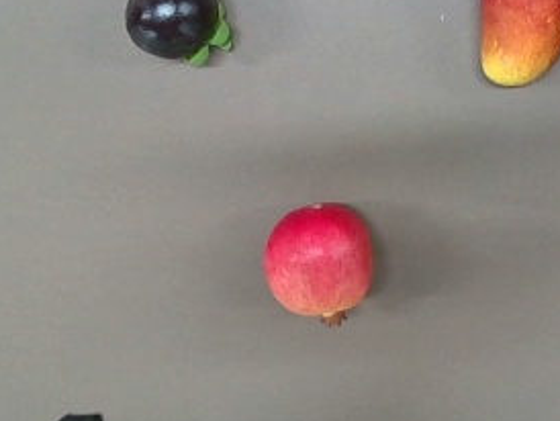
Operator: distance from camera to the spot at (430, 389)?
Robot: ~62.6 centimeters.
Operator: Distance of the red fruit at (319, 262) from the lens?
Robot: ~54.0 centimeters.
Operator: In three-dimensional space, how far apart are the spot at (291, 115) and the red fruit at (319, 262)?
Robot: ~11.0 centimeters.
Operator: Tell me the distance between the camera and the spot at (238, 223).
Robot: ~60.7 centimeters.
Operator: Which is the more distant of the spot at (336, 319) and the spot at (21, 411)?
Robot: The spot at (21, 411).
Operator: Check whether the distance from the camera to the spot at (21, 268) is below 30 centimeters.
Robot: Nope.
Operator: From where this photo was taken, how far away is the spot at (291, 115)?
Robot: ~57.3 centimeters.
Operator: Report the depth value at the spot at (39, 125).
Robot: ~60.9 centimeters.
